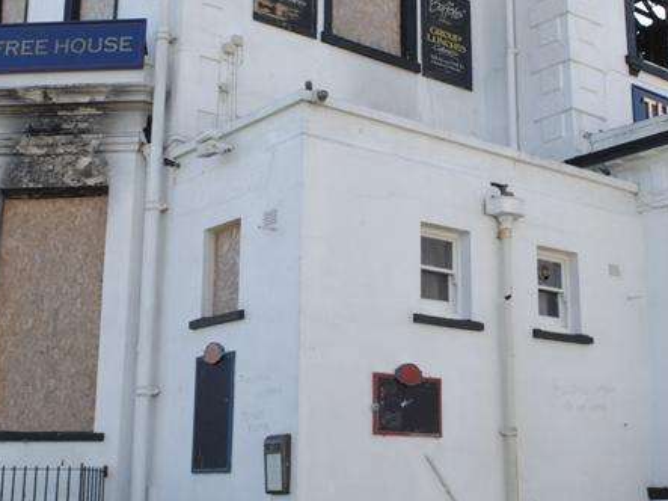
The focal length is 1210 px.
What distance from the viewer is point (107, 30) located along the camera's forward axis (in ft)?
47.1

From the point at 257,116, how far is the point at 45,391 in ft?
13.8

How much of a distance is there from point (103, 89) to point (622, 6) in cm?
789

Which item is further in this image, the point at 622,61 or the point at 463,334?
the point at 622,61

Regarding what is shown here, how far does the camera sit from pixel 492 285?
13342mm

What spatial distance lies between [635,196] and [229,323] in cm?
585

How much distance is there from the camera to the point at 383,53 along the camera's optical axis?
16443 millimetres

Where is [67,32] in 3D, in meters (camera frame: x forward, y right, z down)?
(14.44, -3.21, -2.63)

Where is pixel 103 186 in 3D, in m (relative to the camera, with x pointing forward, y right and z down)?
(14.37, -2.74, -0.77)

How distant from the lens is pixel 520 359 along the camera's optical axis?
44.0 ft

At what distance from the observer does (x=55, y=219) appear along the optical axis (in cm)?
1458

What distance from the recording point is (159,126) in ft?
46.1

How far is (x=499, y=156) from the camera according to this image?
13729mm

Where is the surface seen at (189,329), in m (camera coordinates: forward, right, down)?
(13.13, -1.56, 0.85)

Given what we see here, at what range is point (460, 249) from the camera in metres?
13.3

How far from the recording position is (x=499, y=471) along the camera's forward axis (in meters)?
12.9

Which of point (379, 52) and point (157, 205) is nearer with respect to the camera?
point (157, 205)

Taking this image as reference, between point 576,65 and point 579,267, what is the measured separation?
3446 millimetres

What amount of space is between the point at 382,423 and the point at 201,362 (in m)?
2.13

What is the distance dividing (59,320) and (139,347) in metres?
1.28

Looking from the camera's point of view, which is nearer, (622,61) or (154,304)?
(154,304)
